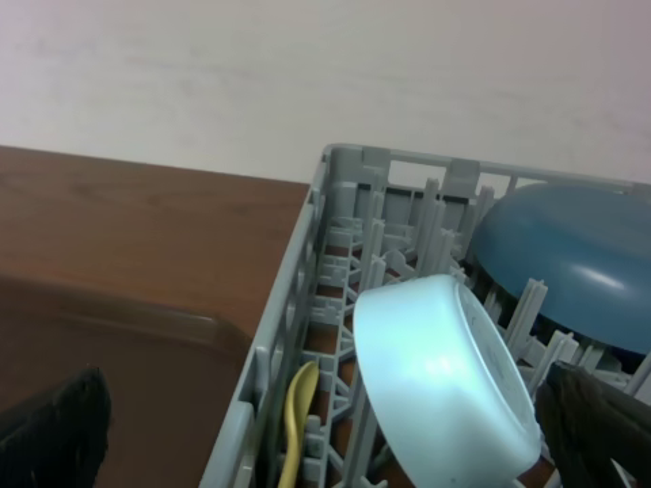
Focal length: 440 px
please estimate depth for the cream spoon at [297, 420] about 24.2 cm
please estimate depth for the spot at [130, 167] about 60.2 cm
please estimate depth for the spot at [38, 319] about 33.3 cm
please estimate depth for the spot at [632, 190] about 47.3 cm
please estimate depth for the spot at [293, 201] about 56.4 cm
please estimate depth for the spot at [444, 269] about 34.8 cm
Could you check which is nearer to the camera, the spot at [115, 450] or the spot at [559, 251]? the spot at [115, 450]
